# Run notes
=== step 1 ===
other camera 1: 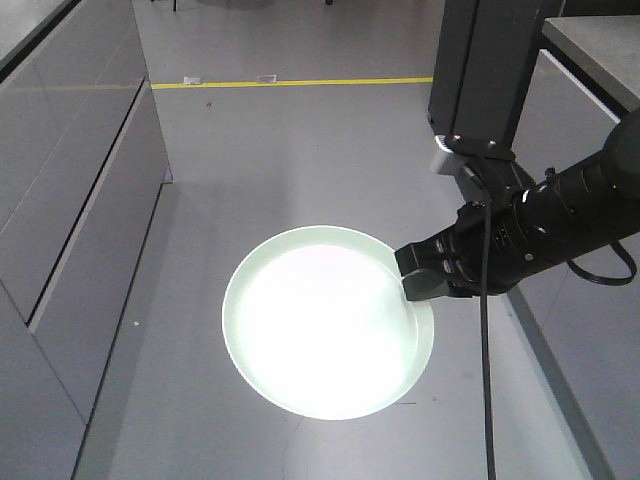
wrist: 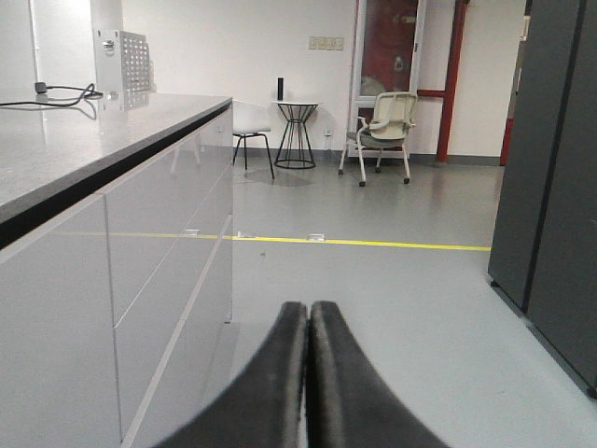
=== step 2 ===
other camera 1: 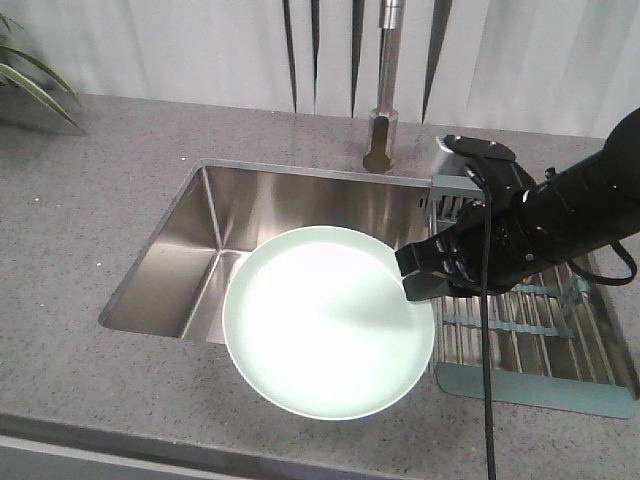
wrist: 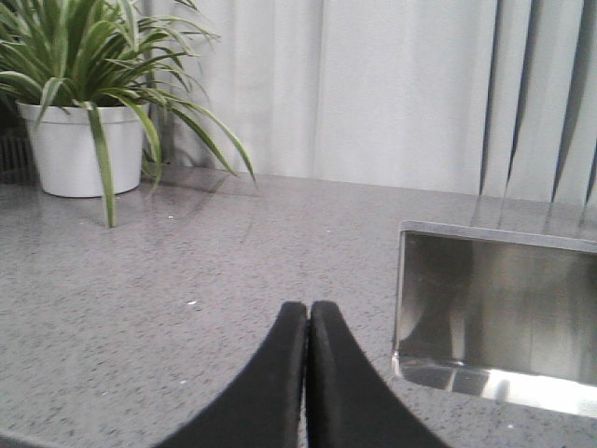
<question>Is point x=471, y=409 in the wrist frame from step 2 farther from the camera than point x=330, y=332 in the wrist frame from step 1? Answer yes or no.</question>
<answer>Yes</answer>
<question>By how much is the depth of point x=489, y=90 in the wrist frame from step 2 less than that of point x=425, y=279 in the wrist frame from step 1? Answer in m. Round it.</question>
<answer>1.7</answer>
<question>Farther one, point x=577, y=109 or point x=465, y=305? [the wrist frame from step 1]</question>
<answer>point x=465, y=305</answer>
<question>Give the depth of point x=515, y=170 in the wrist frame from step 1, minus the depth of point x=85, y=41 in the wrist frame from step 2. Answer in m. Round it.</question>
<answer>1.6</answer>
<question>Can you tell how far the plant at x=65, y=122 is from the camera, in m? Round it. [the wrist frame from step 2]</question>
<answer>0.6</answer>
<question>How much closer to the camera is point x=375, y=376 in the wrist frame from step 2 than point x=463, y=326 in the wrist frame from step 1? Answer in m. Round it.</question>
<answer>1.9</answer>
